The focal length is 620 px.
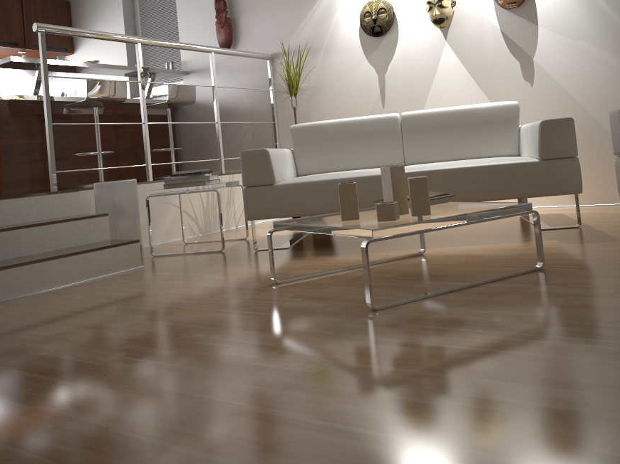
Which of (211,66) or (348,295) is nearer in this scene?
(348,295)

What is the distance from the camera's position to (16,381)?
5.41 ft

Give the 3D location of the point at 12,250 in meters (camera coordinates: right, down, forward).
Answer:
(-1.45, 0.09, 3.09)

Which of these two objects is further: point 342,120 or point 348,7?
point 348,7

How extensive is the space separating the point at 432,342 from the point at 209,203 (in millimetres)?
3489

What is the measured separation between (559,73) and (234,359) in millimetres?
3462

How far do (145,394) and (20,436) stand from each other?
26 cm

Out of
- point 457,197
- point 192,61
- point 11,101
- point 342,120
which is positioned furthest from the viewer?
point 192,61

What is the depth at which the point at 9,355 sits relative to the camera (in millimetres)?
1901

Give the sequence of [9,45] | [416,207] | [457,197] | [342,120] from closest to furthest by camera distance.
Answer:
[416,207] < [457,197] < [342,120] < [9,45]

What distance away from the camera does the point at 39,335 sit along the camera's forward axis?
211 cm

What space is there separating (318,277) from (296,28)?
11.0ft

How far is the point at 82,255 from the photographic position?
10.3 ft

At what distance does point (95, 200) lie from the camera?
3889 millimetres

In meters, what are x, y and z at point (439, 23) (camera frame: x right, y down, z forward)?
(0.97, -1.56, 4.52)

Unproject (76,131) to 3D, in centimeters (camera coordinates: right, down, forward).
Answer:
(-204, -87, 536)

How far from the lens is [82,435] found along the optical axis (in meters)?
1.27

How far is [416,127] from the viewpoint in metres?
3.88

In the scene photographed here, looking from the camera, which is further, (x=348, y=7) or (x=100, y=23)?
(x=100, y=23)

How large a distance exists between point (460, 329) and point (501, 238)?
1.63m

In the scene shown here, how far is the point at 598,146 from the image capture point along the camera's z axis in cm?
413

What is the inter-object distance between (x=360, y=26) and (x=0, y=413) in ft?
14.0

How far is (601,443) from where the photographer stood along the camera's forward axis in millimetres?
1038
